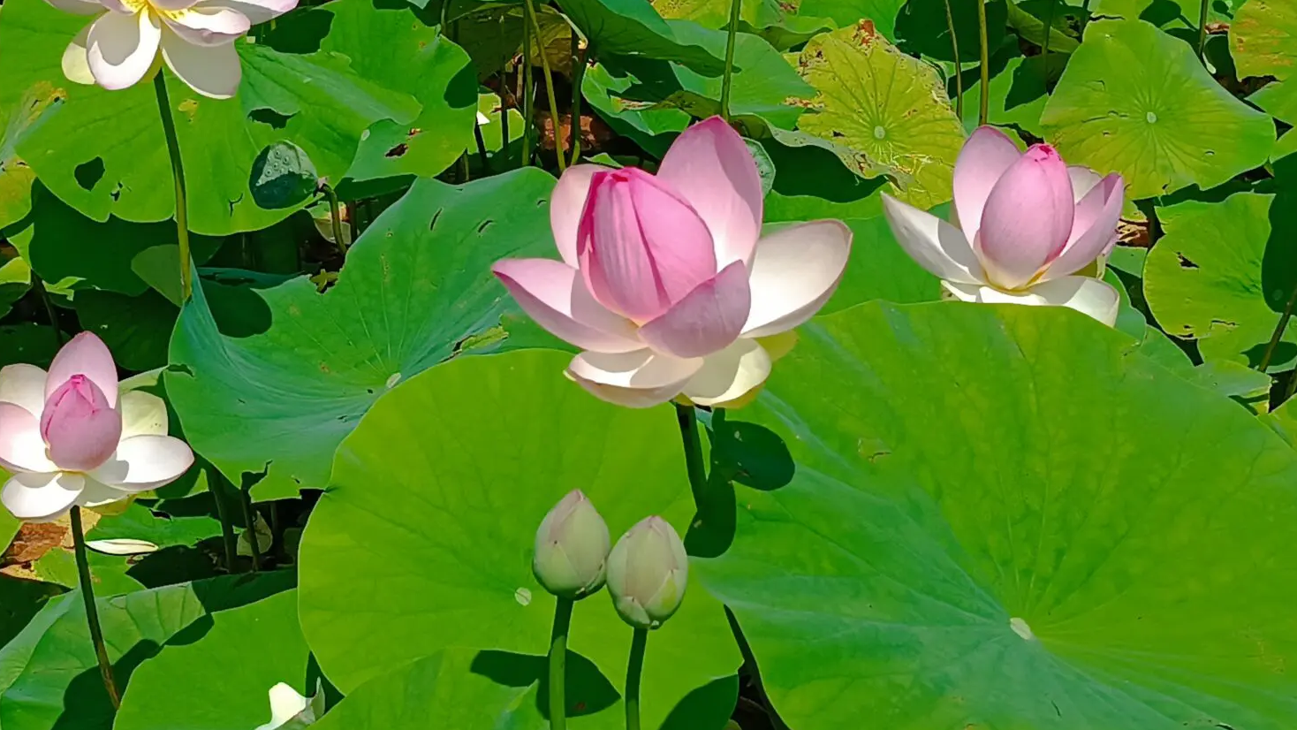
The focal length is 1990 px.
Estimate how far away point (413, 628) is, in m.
1.356
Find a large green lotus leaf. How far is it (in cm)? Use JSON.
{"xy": [474, 543], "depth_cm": 136.7}
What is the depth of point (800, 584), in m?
1.239
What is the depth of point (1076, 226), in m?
1.326
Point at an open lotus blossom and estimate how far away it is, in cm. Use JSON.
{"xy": [674, 275], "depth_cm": 111.5}
